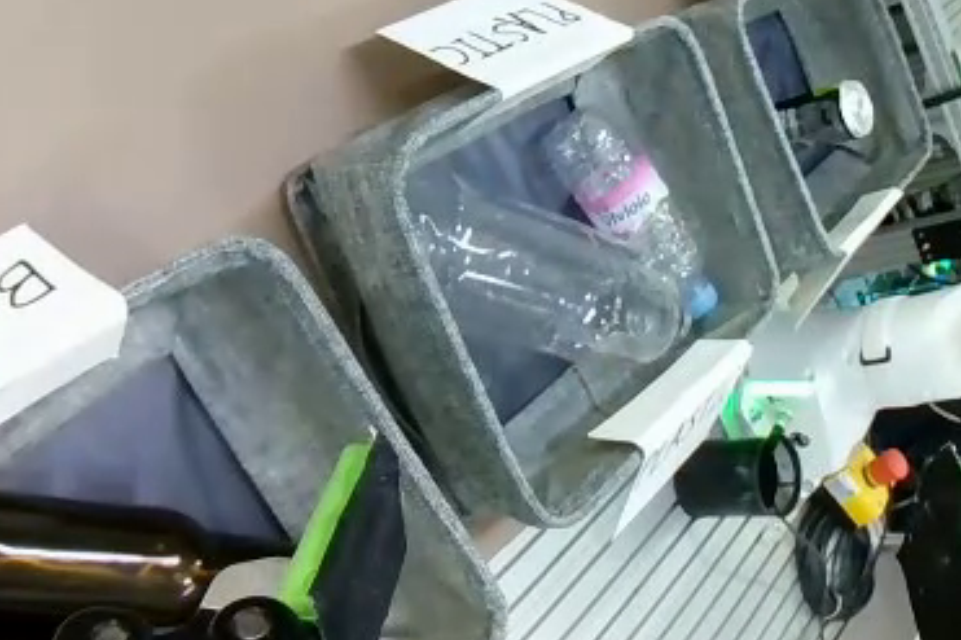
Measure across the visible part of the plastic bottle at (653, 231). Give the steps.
Real size ≈ 16.9 cm
Opposite edges: (567, 123), (714, 307)
Apparent size = sqrt((714 - 567)^2 + (307 - 123)^2) = 236 px
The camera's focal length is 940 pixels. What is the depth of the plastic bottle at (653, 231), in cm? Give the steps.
Distance from the camera = focal length * real size / apparent size = 940 * 16.9 / 236 = 67.3 cm
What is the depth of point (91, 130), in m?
0.416
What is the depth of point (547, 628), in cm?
75.4
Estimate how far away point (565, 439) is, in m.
0.587
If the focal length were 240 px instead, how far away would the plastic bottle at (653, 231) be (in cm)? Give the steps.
Distance from the camera = focal length * real size / apparent size = 240 * 16.9 / 236 = 17.2 cm
